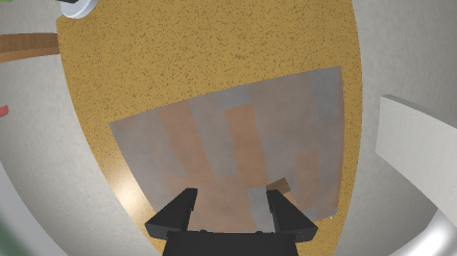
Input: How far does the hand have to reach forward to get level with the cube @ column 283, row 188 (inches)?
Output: 4.2 in.
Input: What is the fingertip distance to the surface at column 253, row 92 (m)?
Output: 0.150 m.
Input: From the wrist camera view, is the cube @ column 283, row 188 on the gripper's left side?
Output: No.
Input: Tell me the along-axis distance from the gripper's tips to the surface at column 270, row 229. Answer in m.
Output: 0.133 m.
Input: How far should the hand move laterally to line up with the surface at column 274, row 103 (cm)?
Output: 6.1 cm right.
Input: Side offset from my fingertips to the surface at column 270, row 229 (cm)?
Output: 8.4 cm right.
